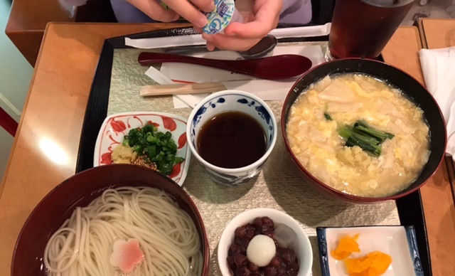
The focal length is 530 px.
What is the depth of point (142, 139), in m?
0.520
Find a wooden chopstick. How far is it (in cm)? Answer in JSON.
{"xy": [180, 89], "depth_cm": 56.8}
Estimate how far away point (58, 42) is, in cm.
61.0
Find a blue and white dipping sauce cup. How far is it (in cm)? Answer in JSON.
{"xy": [232, 106], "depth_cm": 51.5}
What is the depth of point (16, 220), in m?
0.512
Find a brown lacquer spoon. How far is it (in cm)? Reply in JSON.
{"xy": [240, 66], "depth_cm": 57.4}
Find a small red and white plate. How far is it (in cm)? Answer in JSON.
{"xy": [138, 120], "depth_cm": 54.5}
